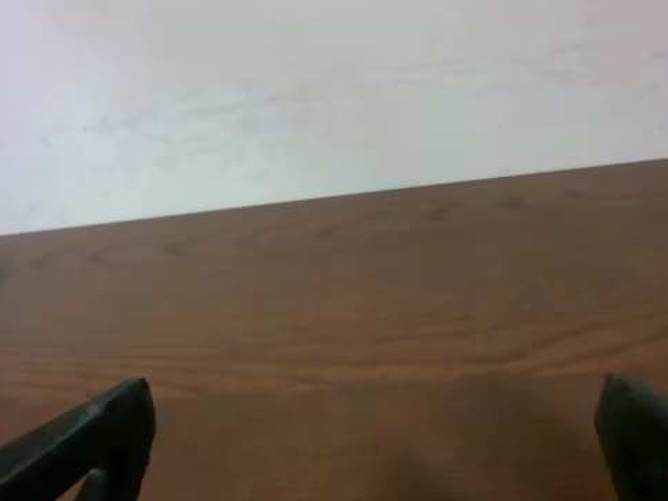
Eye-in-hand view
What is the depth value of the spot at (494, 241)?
About 450 millimeters.
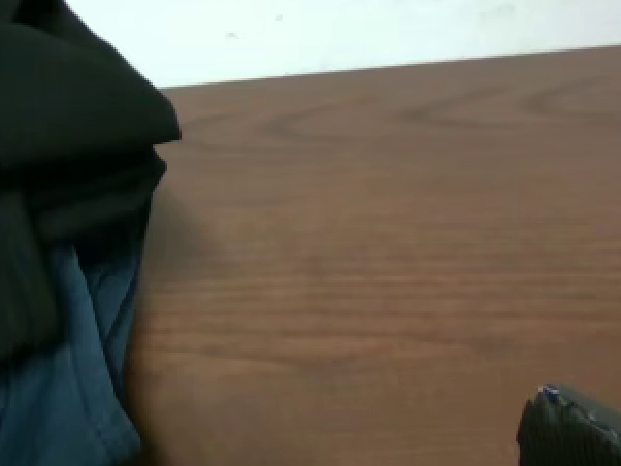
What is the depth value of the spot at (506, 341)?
About 337 millimeters.
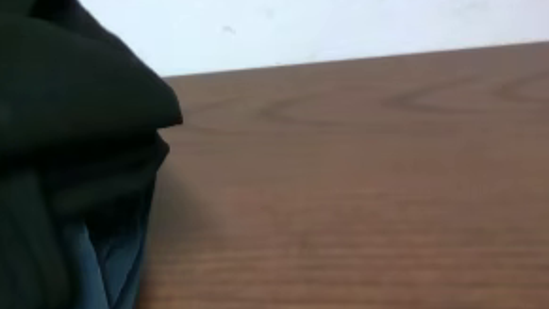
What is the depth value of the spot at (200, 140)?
About 485 millimeters.
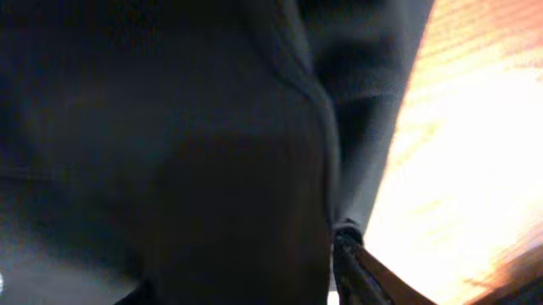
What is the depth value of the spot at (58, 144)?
About 115 millimeters.
